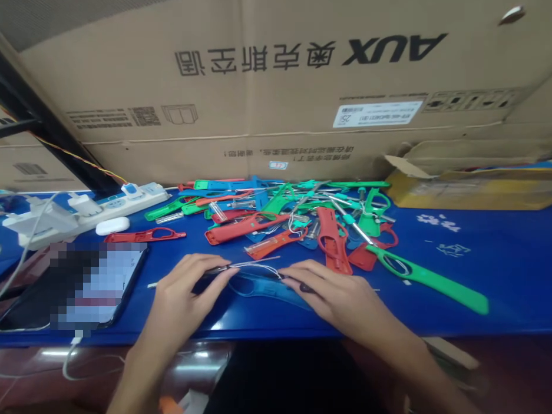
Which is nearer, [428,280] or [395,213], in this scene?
[428,280]

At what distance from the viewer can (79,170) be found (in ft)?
1.196

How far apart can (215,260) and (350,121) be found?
1.340 feet

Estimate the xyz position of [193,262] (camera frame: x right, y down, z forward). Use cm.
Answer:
(-10.0, 8.8, 21.5)

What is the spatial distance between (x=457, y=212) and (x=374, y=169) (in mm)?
196

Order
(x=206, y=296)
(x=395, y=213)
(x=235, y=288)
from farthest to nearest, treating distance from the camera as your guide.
(x=395, y=213) → (x=235, y=288) → (x=206, y=296)

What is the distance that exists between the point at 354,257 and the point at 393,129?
343 millimetres

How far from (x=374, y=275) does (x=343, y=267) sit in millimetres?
46

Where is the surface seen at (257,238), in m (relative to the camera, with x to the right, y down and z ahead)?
(-0.037, 0.078, 0.351)

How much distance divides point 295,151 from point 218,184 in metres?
0.202

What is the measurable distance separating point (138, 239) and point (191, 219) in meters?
0.109

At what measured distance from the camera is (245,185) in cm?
43.5

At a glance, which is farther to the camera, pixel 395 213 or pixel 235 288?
pixel 395 213

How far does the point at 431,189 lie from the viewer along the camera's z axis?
1.399 ft

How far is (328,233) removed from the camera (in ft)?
1.159

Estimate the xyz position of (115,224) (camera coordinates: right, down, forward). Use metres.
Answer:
(-0.326, 0.049, 0.337)

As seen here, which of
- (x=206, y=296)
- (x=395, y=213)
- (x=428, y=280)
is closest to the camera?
(x=206, y=296)

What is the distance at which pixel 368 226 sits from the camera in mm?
388

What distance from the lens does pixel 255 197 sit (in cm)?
41.0

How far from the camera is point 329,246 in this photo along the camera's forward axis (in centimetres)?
34.7

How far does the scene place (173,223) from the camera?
0.367 meters

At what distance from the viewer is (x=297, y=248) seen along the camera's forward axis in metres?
0.344

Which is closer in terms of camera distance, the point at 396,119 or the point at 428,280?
the point at 428,280
